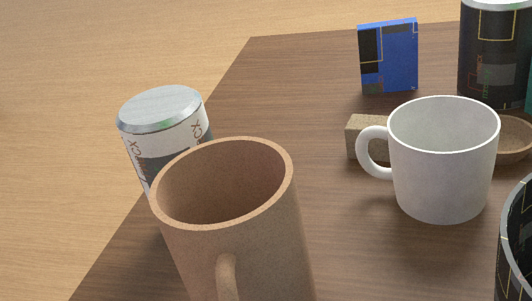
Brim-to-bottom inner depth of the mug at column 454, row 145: 0.069 m
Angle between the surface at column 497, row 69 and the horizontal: 90°
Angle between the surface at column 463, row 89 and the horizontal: 90°
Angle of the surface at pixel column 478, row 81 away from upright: 0°
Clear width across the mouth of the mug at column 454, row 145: 0.075 m
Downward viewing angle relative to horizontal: 34°
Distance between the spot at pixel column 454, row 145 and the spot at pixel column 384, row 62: 0.155 m
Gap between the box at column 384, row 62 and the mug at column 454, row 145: 0.140 m
